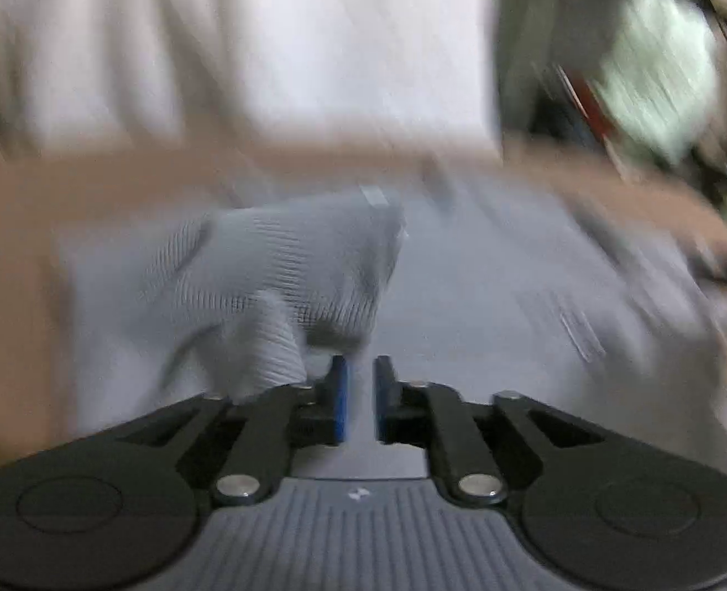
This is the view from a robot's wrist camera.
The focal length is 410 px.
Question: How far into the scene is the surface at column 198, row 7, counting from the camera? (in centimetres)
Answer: 45.9

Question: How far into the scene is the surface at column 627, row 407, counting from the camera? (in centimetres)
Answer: 22.5

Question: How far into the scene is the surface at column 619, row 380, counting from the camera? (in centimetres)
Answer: 24.3

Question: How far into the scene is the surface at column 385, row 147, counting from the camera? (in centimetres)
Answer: 38.9

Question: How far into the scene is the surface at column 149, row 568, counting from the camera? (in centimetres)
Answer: 4.1

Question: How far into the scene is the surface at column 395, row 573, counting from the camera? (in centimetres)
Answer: 4.5

